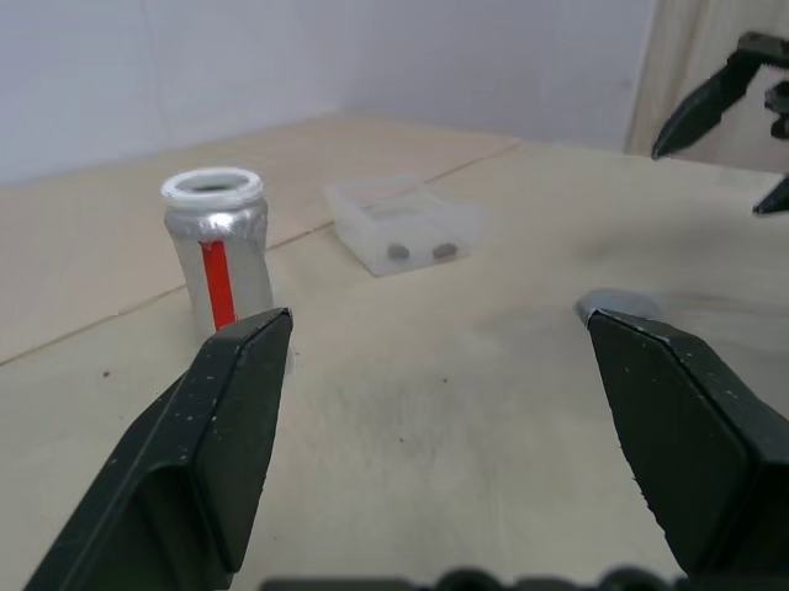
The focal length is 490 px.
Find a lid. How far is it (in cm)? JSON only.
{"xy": [204, 187], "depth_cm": 22.8}
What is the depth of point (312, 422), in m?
0.238
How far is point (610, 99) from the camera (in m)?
0.978
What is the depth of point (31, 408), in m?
0.248
